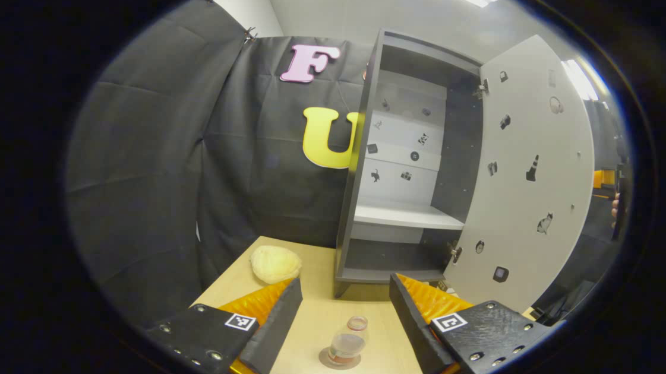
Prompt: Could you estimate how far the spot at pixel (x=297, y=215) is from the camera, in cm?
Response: 89.0cm.

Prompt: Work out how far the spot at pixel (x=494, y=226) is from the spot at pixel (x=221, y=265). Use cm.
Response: 127.1cm.

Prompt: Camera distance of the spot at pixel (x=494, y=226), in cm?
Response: 33.3cm.

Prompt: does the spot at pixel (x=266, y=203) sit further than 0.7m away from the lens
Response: Yep.

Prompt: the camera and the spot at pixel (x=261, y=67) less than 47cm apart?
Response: Nope.

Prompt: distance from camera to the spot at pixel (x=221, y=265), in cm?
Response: 89.4cm.

